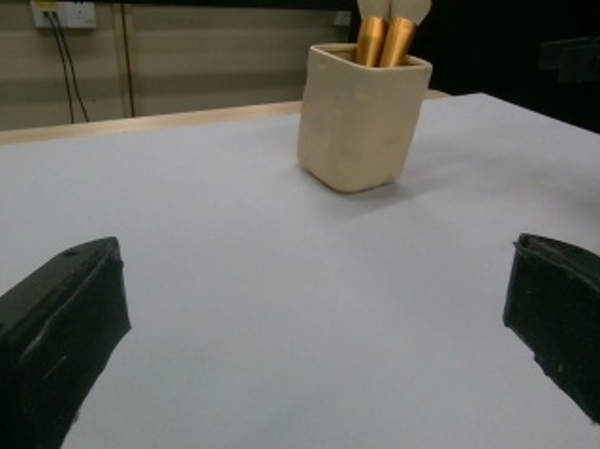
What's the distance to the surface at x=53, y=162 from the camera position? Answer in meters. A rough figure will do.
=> 0.35 m.
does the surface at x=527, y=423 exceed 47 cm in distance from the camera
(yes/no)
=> No.
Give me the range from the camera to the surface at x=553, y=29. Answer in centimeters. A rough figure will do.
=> 91 cm.
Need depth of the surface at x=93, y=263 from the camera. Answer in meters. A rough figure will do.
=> 0.08 m.
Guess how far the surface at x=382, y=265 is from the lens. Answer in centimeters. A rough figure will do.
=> 29 cm.
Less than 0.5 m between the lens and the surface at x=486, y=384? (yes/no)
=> Yes.
